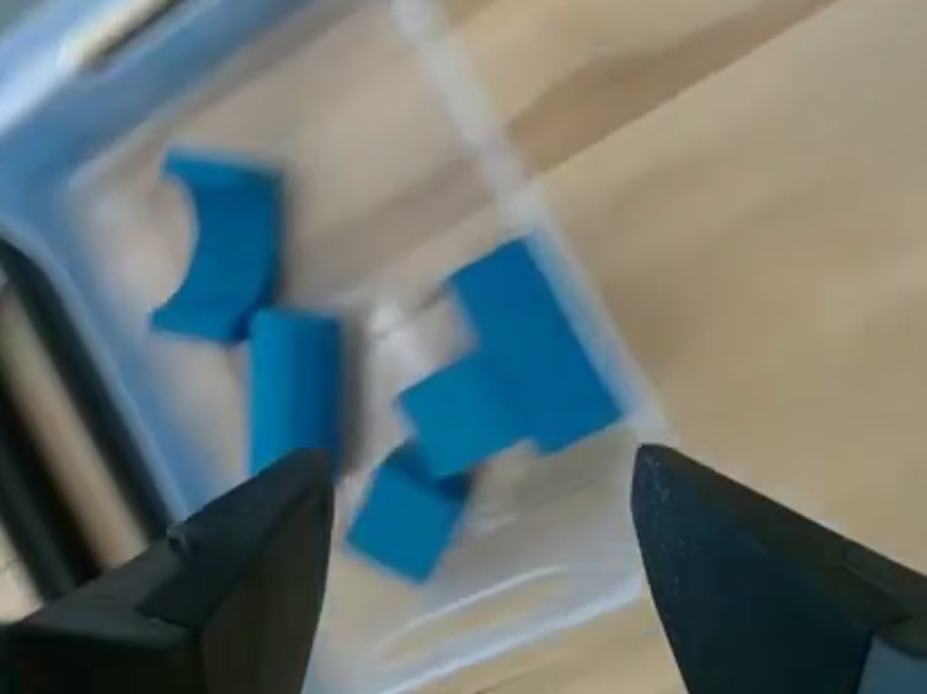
camera depth of the blue blocks seen at (503, 370): 22 cm
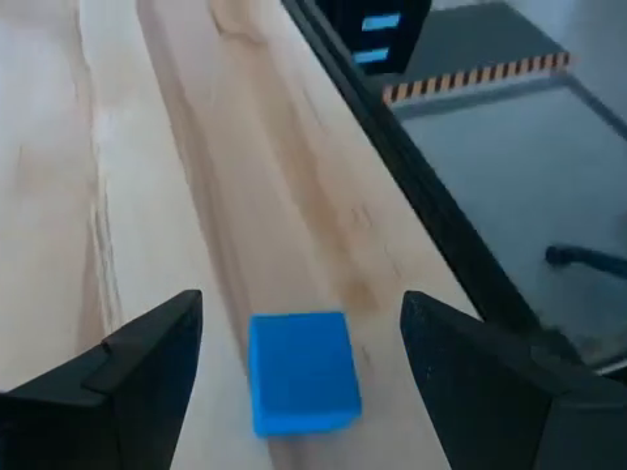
camera depth of the single blue cube seen at (302, 372): 12 cm
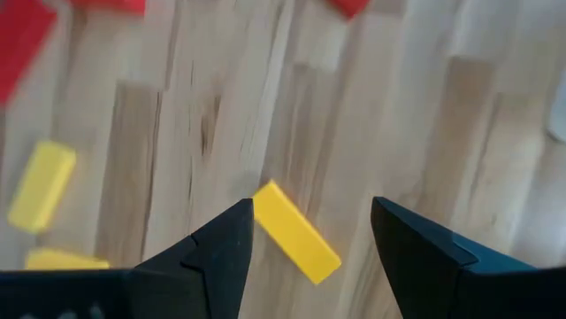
camera depth of the yellow bar seen at (296, 232): 23 cm
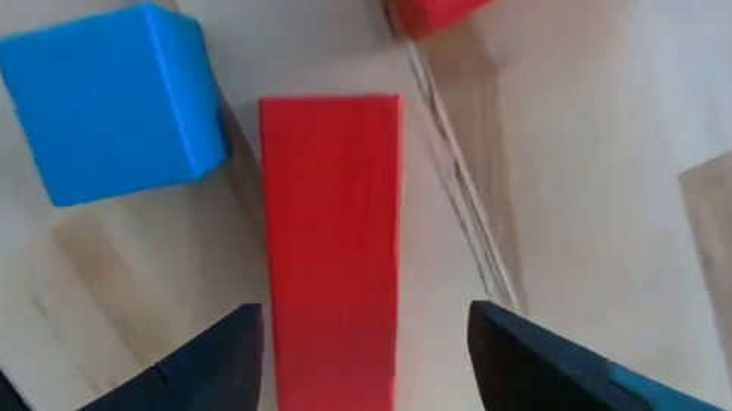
camera depth of the red bar seen at (331, 267): 11 cm
